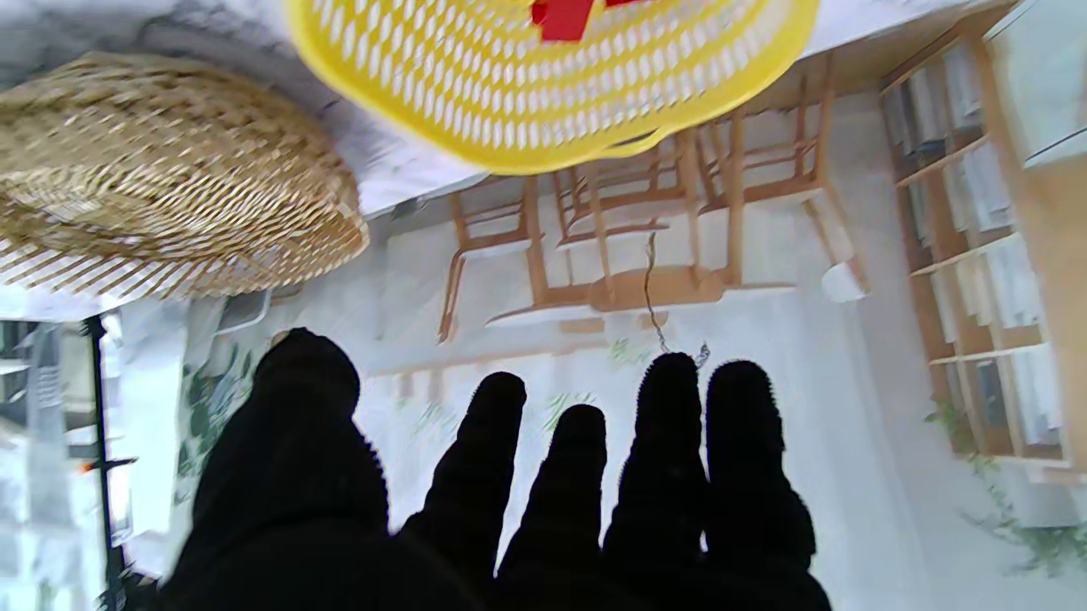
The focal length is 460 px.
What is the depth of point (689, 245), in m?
0.64
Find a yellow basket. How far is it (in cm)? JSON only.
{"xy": [530, 104], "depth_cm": 24.9}
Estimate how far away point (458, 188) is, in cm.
76.3
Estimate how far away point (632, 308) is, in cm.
64.0
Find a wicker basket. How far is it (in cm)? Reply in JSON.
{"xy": [179, 192], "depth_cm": 36.0}
